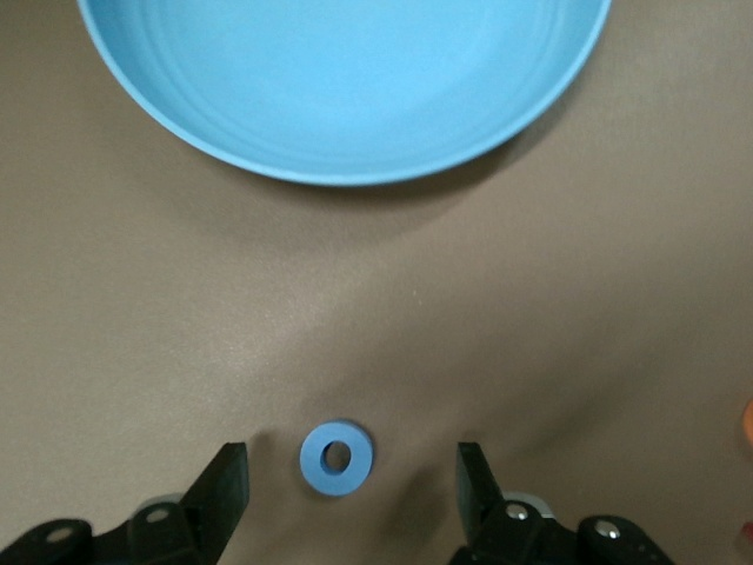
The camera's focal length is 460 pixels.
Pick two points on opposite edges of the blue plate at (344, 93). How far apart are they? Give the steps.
Real size: about 14.8 cm
Edge pixels: (128, 92), (561, 92)
Apparent size = 561 - 128 = 433 px
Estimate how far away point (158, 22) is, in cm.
18.0
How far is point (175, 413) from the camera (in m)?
0.168
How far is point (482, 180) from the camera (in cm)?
18.1
